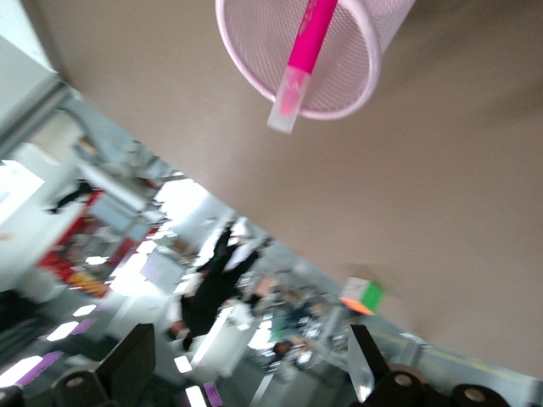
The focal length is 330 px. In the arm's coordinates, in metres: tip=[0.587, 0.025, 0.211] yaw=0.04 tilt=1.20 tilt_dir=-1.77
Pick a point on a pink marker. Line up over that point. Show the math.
Pink marker: pixel (291, 84)
Where the gripper would land: (413, 45)
Error right in the picture ≈ -0.038 m
Error up in the picture ≈ 0.051 m, after correcting for the viewing angle (in raw pixels, the point is below the landing spot)
Picture right, in the arm's axes = (cos(yaw), sin(yaw)) = (cos(0.04), sin(0.04)) = (0.999, 0.040)
Picture up, in the arm's axes = (-sin(yaw), cos(yaw)) = (-0.040, 0.999)
Move = error right × picture right + error up × picture up = -0.038 × (0.999, 0.040) + 0.051 × (-0.040, 0.999) = (-0.040, 0.049) m
New position = tip + move = (0.587, 0.025) + (-0.040, 0.049) = (0.547, 0.074) m
Length of the move = √((-0.040)² + 0.049²) = 0.063 m
Lined up already (within 0.02 m)? 0.063 ≥ 0.02, so no
